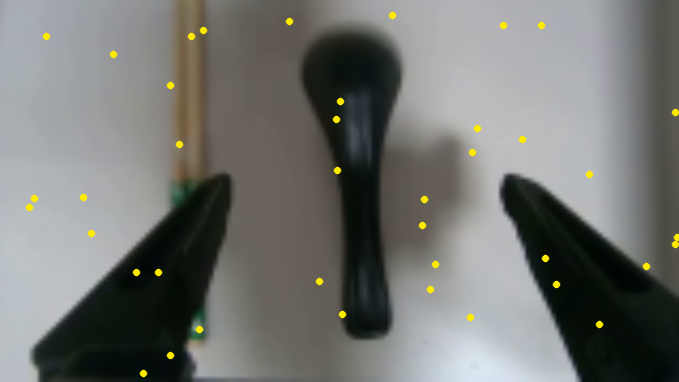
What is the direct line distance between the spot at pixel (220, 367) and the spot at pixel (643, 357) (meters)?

Approximately 0.188 m.

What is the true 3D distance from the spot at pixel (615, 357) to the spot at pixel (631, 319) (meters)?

Approximately 0.011 m.

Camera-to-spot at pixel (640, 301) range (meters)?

Approximately 0.075 m.

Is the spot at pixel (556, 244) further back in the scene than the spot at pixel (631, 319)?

Yes.

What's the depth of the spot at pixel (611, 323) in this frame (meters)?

Approximately 0.076 m.

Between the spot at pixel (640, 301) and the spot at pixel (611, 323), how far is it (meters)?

Approximately 0.007 m.

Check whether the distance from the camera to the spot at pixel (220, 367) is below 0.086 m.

No.

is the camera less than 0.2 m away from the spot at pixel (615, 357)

Yes.

